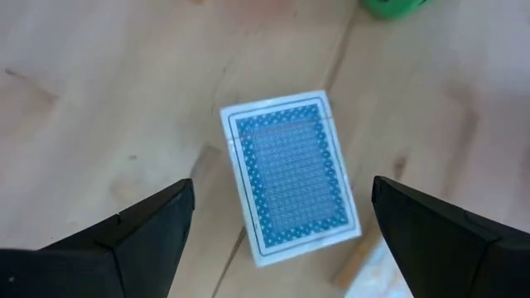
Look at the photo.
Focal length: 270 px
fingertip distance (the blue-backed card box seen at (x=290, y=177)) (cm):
5
